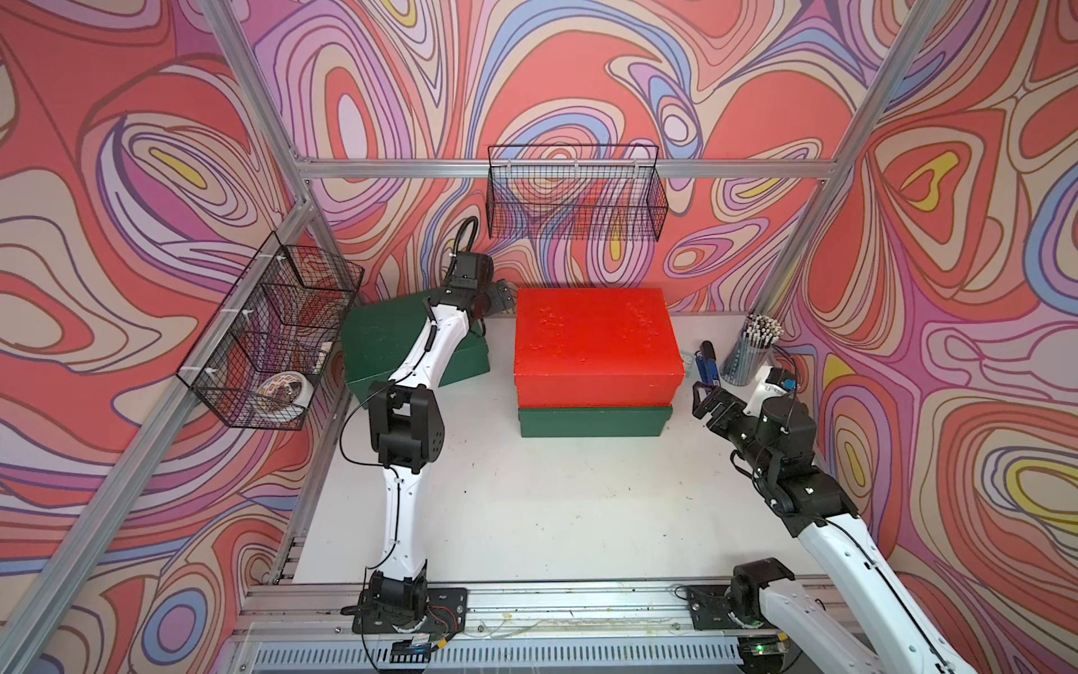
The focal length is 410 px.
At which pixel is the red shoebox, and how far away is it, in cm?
(571, 350), 83.0 cm
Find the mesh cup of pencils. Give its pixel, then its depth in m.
(746, 360), 1.004 m
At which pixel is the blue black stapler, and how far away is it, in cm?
(706, 360), 107.6 cm
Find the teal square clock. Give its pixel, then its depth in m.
(689, 365), 1.079 m
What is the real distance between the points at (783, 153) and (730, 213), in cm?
16.3
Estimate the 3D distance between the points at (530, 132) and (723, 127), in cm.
40.8
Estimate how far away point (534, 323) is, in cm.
87.9
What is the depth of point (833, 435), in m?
0.950
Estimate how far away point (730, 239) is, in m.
1.080
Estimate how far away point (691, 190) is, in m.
0.983
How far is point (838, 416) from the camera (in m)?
0.933
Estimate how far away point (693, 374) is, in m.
1.093
